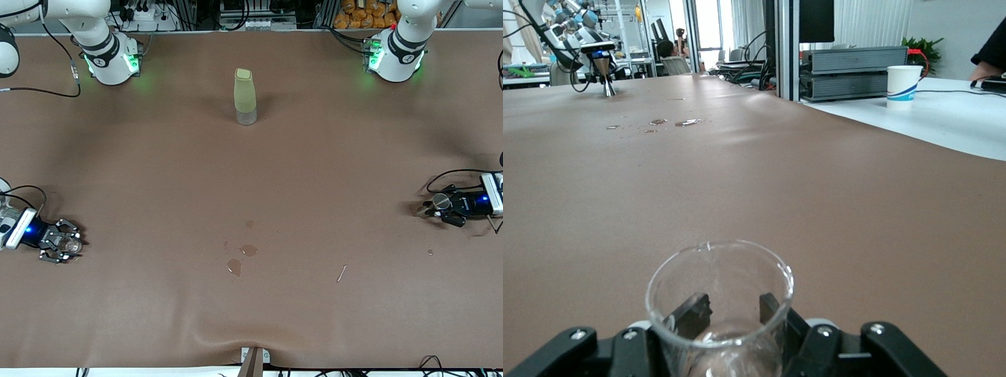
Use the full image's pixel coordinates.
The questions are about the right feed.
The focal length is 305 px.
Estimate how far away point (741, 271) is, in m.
0.14
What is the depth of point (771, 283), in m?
0.14
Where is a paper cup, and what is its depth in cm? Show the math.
Position in the image: (902, 82)
Opposite edges: (888, 86), (916, 87)
Size in the image = √((916 − 888)² + (87 − 86)²) = 28 px
Physical size ≈ 5.7 cm
Distance from the camera = focal length × physical size ÷ size in the image = 305 × 5.7 ÷ 28 = 62.1 cm
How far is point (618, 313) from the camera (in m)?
0.17
